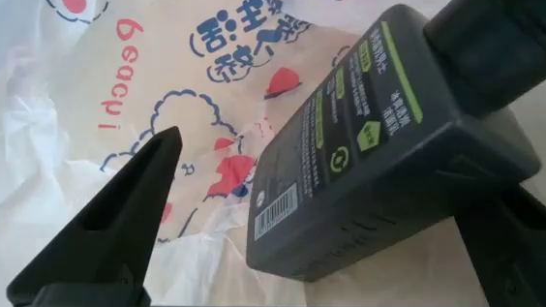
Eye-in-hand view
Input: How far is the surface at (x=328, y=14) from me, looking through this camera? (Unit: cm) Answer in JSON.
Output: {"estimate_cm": 21.6}
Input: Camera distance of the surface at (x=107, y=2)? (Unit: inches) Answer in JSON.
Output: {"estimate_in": 7.4}
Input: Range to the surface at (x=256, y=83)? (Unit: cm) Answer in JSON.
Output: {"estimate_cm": 24.1}
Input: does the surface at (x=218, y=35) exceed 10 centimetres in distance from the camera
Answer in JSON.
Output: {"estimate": true}
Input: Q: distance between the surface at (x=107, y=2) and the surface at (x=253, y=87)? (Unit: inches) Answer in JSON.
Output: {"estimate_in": 4.1}
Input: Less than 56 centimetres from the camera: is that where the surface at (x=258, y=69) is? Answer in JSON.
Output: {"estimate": true}
